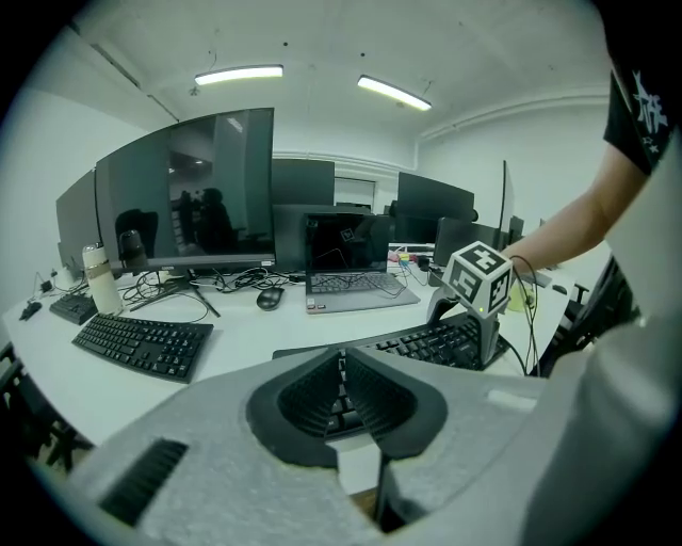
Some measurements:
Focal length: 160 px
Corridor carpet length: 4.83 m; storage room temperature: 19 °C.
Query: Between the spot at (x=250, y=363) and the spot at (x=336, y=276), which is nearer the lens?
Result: spot at (x=250, y=363)
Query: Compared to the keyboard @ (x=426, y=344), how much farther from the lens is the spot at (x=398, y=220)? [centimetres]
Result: 58.1
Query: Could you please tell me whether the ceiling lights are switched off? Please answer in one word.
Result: No
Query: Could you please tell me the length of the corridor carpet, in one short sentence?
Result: The corridor carpet is 4.83 m long.
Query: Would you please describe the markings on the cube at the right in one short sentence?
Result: The cube has black-and-white square marker patterns on its faces.
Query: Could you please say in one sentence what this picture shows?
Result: A fisheye view from a gripper shows a white office desk with monitors, a laptop, keyboards, a mouse and a bottle, while a person's arm reaches in from the right near a second gripper with a marker cube.
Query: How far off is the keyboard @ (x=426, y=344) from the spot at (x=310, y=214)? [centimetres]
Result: 49.0
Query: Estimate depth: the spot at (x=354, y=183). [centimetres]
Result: 351.3
